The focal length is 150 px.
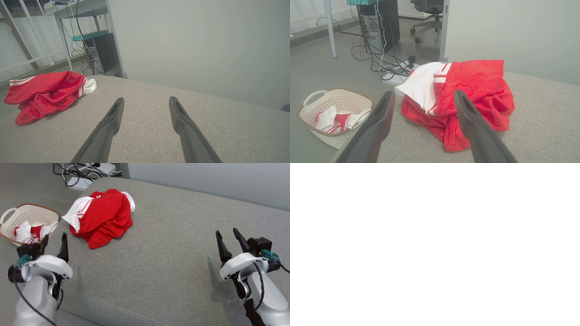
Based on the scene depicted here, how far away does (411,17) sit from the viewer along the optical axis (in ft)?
8.535

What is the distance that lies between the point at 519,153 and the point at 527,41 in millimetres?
545

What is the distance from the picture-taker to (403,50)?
1592 millimetres

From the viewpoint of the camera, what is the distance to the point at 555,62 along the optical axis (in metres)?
0.636

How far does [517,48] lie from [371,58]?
3.916 feet

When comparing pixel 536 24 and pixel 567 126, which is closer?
pixel 567 126

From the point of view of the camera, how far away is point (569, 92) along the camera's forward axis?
37.1 centimetres

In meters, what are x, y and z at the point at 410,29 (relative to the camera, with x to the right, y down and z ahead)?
(-0.371, -0.775, 2.168)

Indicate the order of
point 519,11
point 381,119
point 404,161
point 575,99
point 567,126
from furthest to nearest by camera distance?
point 519,11, point 575,99, point 567,126, point 404,161, point 381,119

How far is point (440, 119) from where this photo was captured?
243 millimetres

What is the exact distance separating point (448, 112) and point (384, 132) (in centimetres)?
15.6

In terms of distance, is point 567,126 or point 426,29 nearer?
point 567,126

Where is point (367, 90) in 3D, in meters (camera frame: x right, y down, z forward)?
(-0.470, 0.061, 1.009)

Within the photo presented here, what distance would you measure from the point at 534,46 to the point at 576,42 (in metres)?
0.144

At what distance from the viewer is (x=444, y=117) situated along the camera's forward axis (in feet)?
0.801

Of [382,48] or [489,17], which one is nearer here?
[489,17]

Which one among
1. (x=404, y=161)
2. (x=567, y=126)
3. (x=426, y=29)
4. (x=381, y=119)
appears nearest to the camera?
(x=381, y=119)

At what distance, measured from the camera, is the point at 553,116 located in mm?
300

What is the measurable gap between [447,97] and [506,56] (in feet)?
1.909

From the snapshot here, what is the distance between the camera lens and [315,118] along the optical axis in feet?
2.200

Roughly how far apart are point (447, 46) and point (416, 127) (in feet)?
1.953

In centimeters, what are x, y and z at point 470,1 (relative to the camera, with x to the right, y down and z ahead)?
(15.1, -34.3, 62.2)

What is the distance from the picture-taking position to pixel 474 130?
75mm
